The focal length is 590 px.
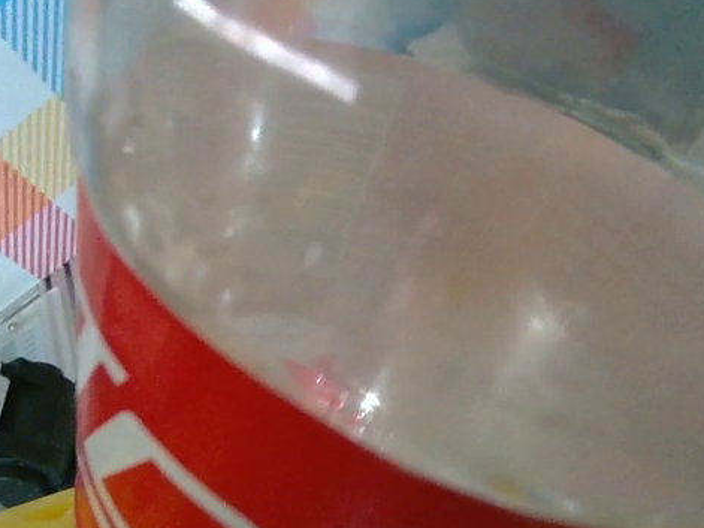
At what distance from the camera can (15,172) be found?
23.26 inches

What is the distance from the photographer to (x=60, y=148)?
59.9 centimetres

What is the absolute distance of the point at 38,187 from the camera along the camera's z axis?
61.2cm

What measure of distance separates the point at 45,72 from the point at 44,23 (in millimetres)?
46

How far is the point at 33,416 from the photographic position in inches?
14.52

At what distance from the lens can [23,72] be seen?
541 mm

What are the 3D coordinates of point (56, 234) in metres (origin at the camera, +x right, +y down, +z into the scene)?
(-0.343, -0.035, 0.653)

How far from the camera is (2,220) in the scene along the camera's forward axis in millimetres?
612

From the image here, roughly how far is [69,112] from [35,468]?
37.4 cm

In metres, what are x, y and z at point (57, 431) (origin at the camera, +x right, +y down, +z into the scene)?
(-0.202, 0.115, 0.379)

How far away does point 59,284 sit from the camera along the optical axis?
0.66m

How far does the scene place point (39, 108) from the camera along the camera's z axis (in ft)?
1.86

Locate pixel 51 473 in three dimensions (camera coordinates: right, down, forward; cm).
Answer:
(-20.2, 14.1, 37.0)

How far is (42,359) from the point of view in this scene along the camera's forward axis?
1.942 feet
